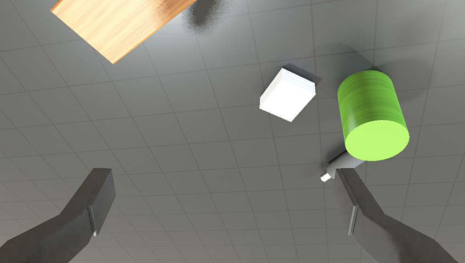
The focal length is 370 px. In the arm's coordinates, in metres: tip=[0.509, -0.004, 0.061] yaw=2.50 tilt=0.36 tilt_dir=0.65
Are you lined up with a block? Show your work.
Block: pixel (287, 95)
Going straight down, the gripper lands at: (240, 61)
Gap right in the picture ≈ 0.029 m
Gap up in the picture ≈ -0.012 m
Picture right, in the arm's axes = (cos(yaw), sin(yaw)) = (cos(2.50), sin(2.50)) = (-0.801, 0.598)
Picture up, in the arm's axes = (-sin(yaw), cos(yaw)) = (-0.598, -0.801)
Move = gap right × picture right + gap up × picture up = 0.029 × (-0.801, 0.598) + (-0.012) × (-0.598, -0.801) = (-0.016, 0.027) m
Target = tip + move = (0.509, -0.004) + (-0.016, 0.027) = (0.493, 0.023) m
Distance to move = √((-0.016)² + 0.027²) = 0.031 m
Lined up (within 0.02 m)? 0.031 ≥ 0.02, so no
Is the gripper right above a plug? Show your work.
Plug: pixel (340, 163)
Going straight down, the gripper lands at: (240, 61)
Gap right in the picture ≈ 0.074 m
Gap up in the picture ≈ -0.074 m
Picture right, in the arm's axes = (cos(yaw), sin(yaw)) = (cos(2.50), sin(2.50)) = (-0.801, 0.598)
Picture up, in the arm's axes = (-sin(yaw), cos(yaw)) = (-0.598, -0.801)
Move = gap right × picture right + gap up × picture up = 0.074 × (-0.801, 0.598) + (-0.074) × (-0.598, -0.801) = (-0.015, 0.104) m
Target = tip + move = (0.509, -0.004) + (-0.015, 0.104) = (0.494, 0.100) m
Distance to move = √((-0.015)² + 0.104²) = 0.105 m
Lined up (within 0.02 m)? 0.105 ≥ 0.02, so no
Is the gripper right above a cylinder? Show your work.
Cylinder: pixel (371, 116)
Going straight down, the gripper lands at: (240, 61)
Gap right in the picture ≈ 0.070 m
Gap up in the picture ≈ -0.002 m
Picture right, in the arm's axes = (cos(yaw), sin(yaw)) = (cos(2.50), sin(2.50)) = (-0.801, 0.598)
Picture up, in the arm's axes = (-sin(yaw), cos(yaw)) = (-0.598, -0.801)
Move = gap right × picture right + gap up × picture up = 0.070 × (-0.801, 0.598) + (-0.002) × (-0.598, -0.801) = (-0.055, 0.043) m
Target = tip + move = (0.509, -0.004) + (-0.055, 0.043) = (0.454, 0.039) m
Distance to move = √((-0.055)² + 0.043²) = 0.070 m
Lined up (within 0.02 m)? 0.070 ≥ 0.02, so no
